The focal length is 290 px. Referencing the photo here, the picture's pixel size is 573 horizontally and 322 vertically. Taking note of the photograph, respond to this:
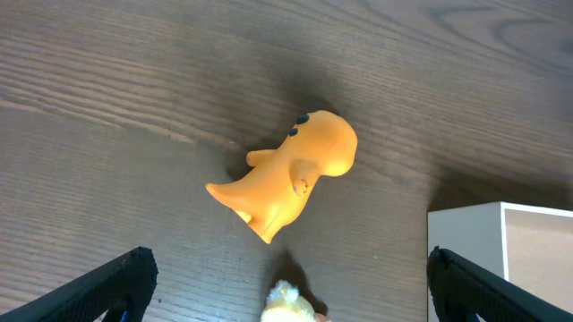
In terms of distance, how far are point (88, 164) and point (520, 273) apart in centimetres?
47.3

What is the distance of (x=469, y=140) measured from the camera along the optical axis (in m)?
0.35

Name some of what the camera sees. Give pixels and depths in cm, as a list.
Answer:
- orange dinosaur toy [291,174]: 24.5 cm
- yellow duck plush [288,303]: 23.7 cm

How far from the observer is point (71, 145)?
0.29 meters

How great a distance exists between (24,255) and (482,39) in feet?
1.91

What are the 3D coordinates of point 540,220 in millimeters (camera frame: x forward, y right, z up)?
(270, 236, -56)

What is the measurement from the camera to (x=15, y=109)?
0.970 ft

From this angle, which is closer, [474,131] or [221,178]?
[221,178]

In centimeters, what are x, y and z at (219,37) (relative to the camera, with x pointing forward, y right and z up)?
(34.7, -8.3, 14.9)

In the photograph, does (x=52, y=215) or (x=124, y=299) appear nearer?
(x=124, y=299)

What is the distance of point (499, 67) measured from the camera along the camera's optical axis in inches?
15.21

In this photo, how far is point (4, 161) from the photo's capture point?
0.28 m

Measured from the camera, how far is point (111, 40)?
32.8 cm

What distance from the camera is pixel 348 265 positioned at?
29.7 cm

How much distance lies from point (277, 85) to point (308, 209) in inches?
5.79

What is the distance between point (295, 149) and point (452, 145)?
210 millimetres

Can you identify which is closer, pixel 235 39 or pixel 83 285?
pixel 83 285

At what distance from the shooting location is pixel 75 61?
1.040ft
